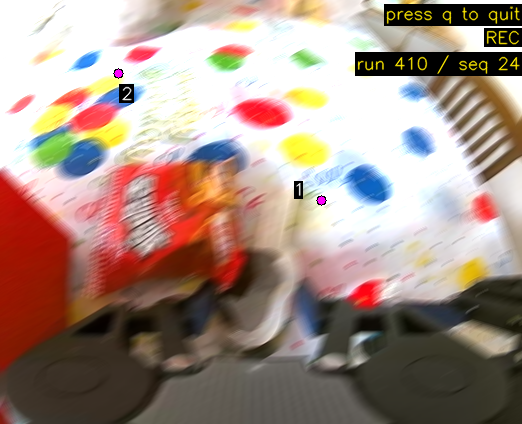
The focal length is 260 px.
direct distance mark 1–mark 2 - 277 millimetres
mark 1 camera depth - 211 millimetres
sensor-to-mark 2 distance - 250 millimetres
